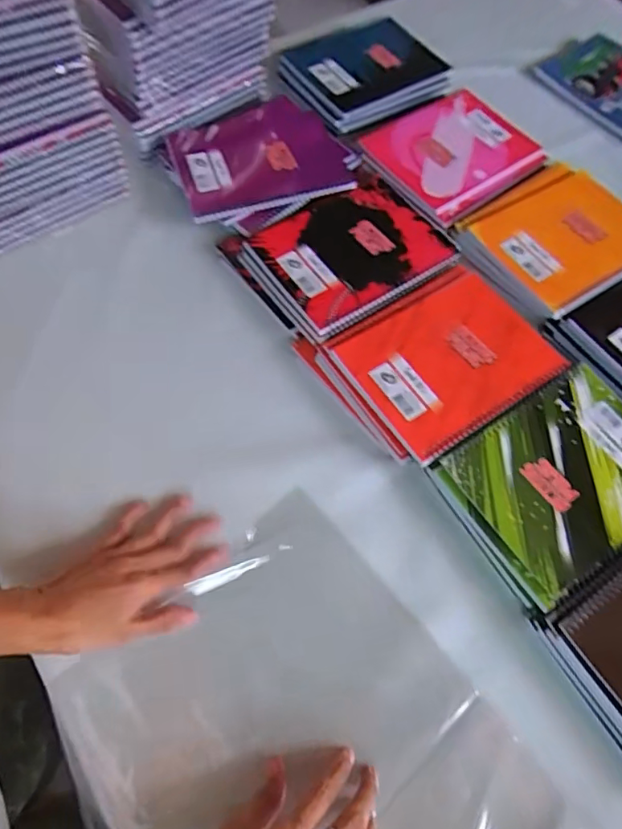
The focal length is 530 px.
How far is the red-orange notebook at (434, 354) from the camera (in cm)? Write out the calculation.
Endpoints: (373, 410), (517, 312)
Actual size ~ 17.9 cm
Size in pixels = sqrt((517 - 373)**2 + (410 - 312)**2) = 174 px
Distance = focal length * actual size / size in pixels = 530 * 17.9 / 174 = 54.5 cm
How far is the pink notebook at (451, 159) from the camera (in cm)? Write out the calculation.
Endpoints: (358, 141), (546, 156)
Actual size ~ 24.2 cm
Size in pixels = sqrt((546 - 358)**2 + (156 - 141)**2) = 189 px
Distance = focal length * actual size / size in pixels = 530 * 24.2 / 189 = 67.9 cm
